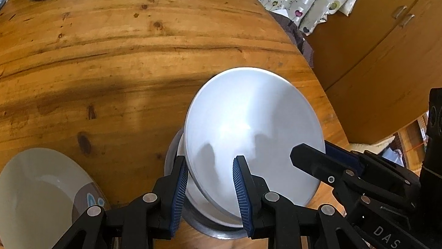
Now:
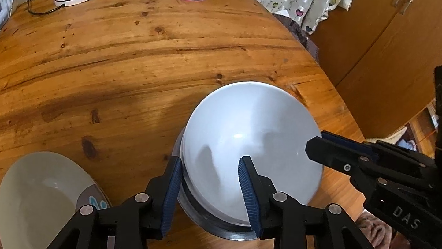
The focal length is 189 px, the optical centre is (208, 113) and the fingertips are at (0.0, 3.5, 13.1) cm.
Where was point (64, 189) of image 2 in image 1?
[62, 185]
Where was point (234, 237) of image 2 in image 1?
[218, 235]
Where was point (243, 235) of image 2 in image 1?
[227, 234]
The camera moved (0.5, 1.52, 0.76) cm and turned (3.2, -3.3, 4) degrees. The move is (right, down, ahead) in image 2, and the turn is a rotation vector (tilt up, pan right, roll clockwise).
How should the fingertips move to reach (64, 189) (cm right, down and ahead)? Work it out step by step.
In image 1: (62, 185)
Lens distortion: significant, but it mostly cancels in the depth
Without the rotation = (62, 185) rotated by (-3.2, 3.3, -4) degrees = (81, 204)
Shift in x = 81 - 64 = 17 px
Pixels from centre = 81 - 208 = -127 px
Depth = (focal length * move right - pixels from centre * move ahead) / shift = (189 * 0.5 - (-127) * 0.76) / 17 = (94.5 - (-96.52)) / 17 = 191.02 / 17 = 11.2 cm
Right of the camera ~ -11.8 cm
Down from the camera ~ 6.2 cm
Offset = (right, down, depth) - fingertips = (-11.8, 6.2, 11.2) - (0.0, 3.5, 13.1) = (-11.8, 2.7, -1.9) cm
Would the fingertips close on that exact spot? no
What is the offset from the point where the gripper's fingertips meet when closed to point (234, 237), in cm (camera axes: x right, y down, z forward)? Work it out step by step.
In image 1: (218, 235)
Lens distortion: too large to triangulate
Estimated depth ~ 12.1 cm
Right of the camera ~ 2.0 cm
Down from the camera ~ 9.5 cm
Offset = (right, down, depth) - fingertips = (2.0, 9.5, 12.1) - (0.0, 3.5, 13.1) = (2.0, 6.0, -1.0) cm
Would the fingertips close on that exact spot? no
